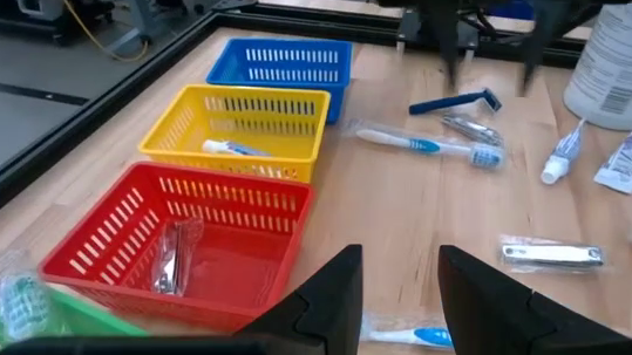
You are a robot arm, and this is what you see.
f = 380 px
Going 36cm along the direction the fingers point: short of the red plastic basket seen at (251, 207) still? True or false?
False.
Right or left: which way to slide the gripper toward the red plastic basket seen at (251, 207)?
Left.
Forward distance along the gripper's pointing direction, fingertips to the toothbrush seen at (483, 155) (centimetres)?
30cm.
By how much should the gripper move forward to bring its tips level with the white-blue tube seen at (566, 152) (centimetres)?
30cm.
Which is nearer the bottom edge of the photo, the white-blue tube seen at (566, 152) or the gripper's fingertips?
The gripper's fingertips.
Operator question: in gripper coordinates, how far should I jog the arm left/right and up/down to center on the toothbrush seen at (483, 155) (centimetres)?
Right 11cm, down 4cm.
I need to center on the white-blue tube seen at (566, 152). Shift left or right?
Right.
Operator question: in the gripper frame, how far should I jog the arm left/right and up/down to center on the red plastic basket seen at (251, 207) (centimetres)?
Left 11cm, down 6cm.
